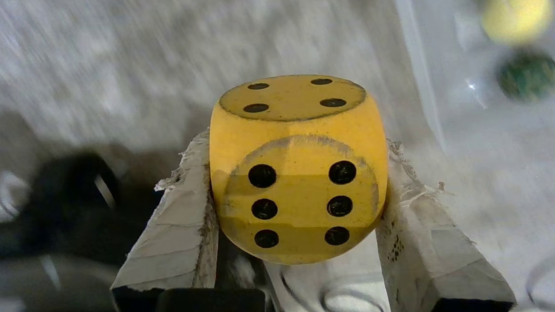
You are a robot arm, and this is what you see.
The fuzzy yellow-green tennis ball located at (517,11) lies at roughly 0.371 metres from the camera.
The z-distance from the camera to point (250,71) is 0.452 metres.
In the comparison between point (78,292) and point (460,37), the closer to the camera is point (78,292).
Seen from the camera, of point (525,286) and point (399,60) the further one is point (525,286).
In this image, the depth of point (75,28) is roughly 0.412 metres.
